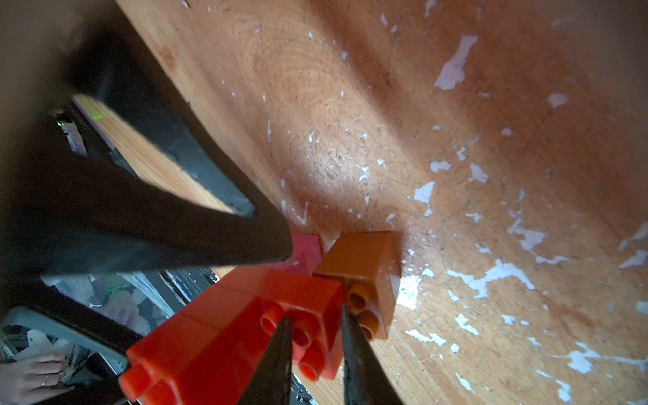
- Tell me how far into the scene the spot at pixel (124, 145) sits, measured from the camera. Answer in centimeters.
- approximately 20.3 cm
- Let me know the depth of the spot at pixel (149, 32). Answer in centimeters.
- approximately 15.0 cm
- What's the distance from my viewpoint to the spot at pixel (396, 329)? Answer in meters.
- approximately 0.150 m
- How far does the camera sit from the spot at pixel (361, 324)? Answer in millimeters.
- approximately 99 mm
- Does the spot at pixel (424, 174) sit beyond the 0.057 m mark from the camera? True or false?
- true
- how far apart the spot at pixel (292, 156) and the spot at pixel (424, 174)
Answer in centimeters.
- approximately 7.4 cm
